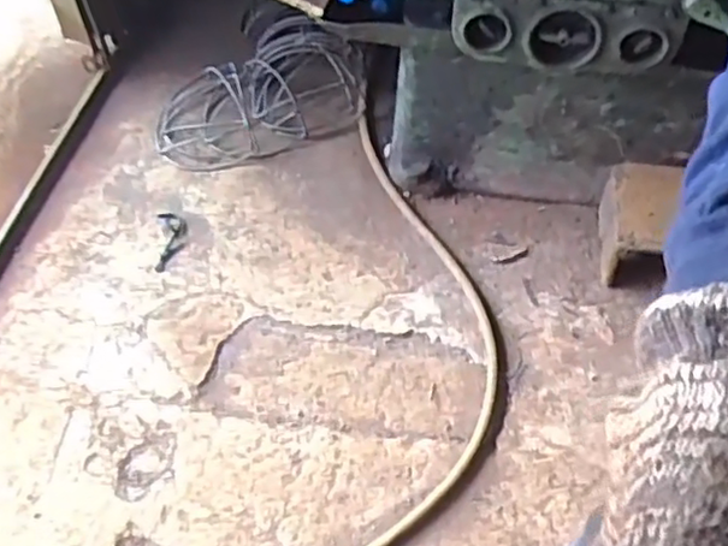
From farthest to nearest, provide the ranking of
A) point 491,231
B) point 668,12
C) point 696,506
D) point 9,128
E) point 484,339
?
point 9,128 → point 491,231 → point 484,339 → point 668,12 → point 696,506

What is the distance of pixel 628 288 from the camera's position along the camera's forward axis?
4.756 ft

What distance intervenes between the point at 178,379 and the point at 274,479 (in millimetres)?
257

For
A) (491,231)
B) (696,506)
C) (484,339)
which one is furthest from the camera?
(491,231)

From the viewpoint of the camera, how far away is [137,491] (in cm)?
123.9

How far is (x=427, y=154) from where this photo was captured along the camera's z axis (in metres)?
1.55

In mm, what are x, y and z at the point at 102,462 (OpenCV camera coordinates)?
(-425, 309, 1268)

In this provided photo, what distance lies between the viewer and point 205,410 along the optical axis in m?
1.32

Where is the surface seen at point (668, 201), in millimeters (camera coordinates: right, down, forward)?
(548, -129, 1364)

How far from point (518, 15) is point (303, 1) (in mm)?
352

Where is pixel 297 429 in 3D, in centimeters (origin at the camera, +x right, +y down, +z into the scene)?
(-11.1, 26.4, 129.2)

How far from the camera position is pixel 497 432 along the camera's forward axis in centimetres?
127.8

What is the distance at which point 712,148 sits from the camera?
0.27 m

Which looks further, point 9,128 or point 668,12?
point 9,128

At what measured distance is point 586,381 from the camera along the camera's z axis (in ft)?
4.35

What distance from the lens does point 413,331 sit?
1.39 metres

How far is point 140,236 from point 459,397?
692 mm

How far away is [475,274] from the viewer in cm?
146.2

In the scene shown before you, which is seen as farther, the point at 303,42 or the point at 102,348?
the point at 303,42

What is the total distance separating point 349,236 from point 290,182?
175mm

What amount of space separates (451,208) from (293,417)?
541mm

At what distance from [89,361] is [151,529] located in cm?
33.4

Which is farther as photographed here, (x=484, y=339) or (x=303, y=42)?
(x=303, y=42)
